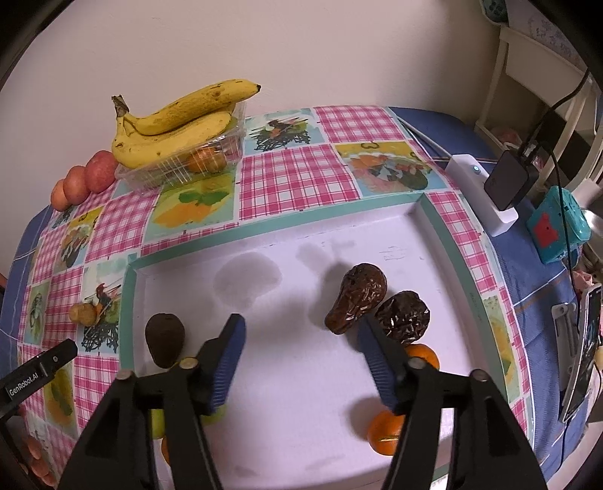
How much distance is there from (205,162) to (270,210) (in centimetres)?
11.6

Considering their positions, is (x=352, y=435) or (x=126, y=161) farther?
(x=126, y=161)

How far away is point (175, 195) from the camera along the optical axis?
0.26 m

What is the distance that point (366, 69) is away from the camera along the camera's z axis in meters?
0.29

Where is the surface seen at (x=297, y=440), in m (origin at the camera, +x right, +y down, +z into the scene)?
(-0.002, 0.133, 0.132)

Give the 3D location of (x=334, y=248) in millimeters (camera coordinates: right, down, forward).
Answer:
(30, -9, 202)

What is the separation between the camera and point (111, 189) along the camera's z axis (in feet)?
1.00

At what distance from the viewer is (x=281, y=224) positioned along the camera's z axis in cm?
19.4

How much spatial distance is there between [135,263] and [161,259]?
30 mm

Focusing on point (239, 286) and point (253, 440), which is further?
point (239, 286)

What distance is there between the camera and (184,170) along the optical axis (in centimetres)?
25.6

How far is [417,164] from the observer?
25.7 cm

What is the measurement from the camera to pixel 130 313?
0.17m

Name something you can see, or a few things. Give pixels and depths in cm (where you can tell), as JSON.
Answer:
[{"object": "white power strip", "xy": [482, 196], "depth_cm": 20.5}, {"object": "teal box", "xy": [560, 226]}, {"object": "dark avocado", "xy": [165, 339], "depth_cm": 14.5}, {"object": "phone", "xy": [580, 351]}, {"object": "white tray", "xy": [467, 271], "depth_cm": 15.4}]

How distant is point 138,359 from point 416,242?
28.1 centimetres

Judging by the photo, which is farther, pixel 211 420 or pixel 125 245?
pixel 125 245

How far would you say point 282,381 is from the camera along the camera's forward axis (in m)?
0.15

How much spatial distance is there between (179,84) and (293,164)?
265 mm
